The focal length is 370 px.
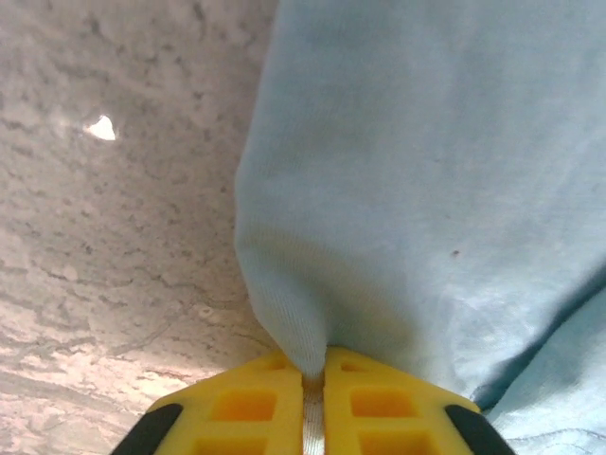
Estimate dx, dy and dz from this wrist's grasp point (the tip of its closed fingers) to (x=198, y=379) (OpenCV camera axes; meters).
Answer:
(-0.029, 0.004, 0.002)

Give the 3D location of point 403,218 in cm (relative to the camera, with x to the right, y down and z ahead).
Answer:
(1.8, -0.2, 6.8)

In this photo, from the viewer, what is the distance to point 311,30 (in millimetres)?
51

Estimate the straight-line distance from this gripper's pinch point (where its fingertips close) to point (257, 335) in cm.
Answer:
1.7

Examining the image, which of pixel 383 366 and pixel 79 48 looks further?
pixel 383 366

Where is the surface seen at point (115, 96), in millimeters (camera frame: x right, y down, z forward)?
(-28, -19, 54)

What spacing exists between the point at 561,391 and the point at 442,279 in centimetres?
4.5

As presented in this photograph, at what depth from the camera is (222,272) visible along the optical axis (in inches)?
2.96

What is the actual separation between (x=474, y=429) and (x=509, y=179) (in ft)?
0.14

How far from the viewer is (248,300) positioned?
8.1cm

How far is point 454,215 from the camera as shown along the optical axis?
70mm

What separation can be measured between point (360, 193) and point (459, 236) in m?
0.02

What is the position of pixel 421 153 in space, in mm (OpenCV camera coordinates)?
(19, -13, 62)

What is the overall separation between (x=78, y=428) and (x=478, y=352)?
0.11 metres

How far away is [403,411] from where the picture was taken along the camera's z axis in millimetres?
67

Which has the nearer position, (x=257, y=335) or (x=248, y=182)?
(x=248, y=182)

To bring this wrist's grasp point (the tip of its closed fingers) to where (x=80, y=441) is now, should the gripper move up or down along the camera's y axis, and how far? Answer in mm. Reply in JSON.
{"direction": "down", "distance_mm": 26}

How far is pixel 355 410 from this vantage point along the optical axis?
74 millimetres

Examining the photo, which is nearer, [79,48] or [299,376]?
[79,48]

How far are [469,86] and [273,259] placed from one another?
0.143 ft

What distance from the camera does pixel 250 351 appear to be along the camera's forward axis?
90 millimetres

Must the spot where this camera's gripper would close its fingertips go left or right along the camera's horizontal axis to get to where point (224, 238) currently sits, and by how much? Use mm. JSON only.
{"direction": "left", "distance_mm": 17}

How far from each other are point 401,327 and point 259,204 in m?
0.04

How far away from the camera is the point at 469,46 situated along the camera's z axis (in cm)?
5.4

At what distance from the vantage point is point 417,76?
55mm
